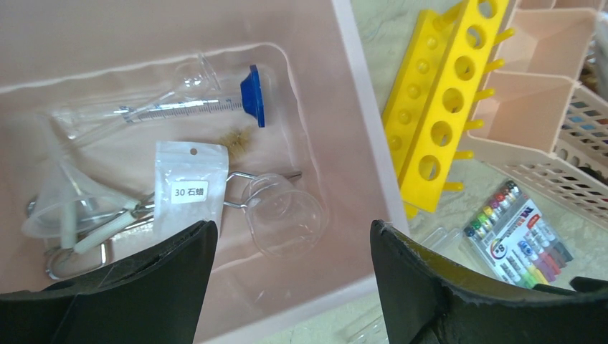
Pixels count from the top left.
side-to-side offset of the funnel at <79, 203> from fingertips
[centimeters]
left by 18.7 centimeters
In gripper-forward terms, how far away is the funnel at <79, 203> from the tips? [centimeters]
7.5 centimeters
